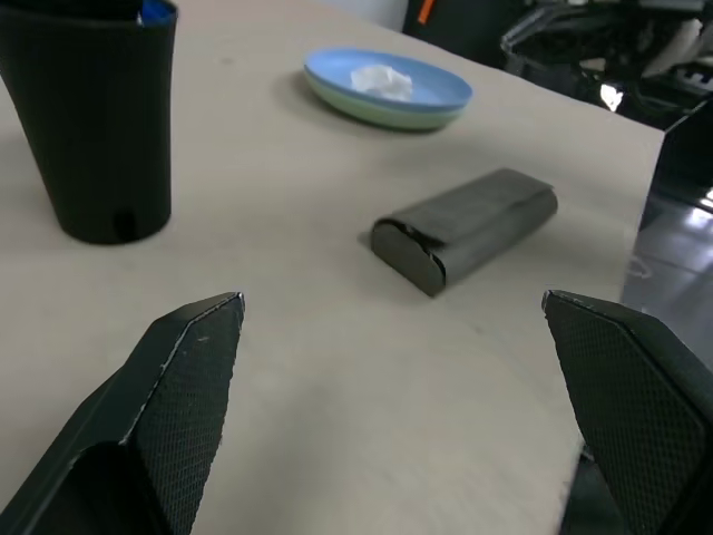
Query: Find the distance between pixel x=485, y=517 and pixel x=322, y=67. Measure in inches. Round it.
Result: 17 inches
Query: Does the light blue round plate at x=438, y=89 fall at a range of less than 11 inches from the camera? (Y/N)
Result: N
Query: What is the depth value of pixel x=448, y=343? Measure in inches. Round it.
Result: 9 inches
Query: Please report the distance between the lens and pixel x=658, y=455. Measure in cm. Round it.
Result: 6 centimeters
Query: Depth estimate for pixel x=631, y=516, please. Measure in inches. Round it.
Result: 3 inches
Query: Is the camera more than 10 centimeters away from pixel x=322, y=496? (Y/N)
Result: Y
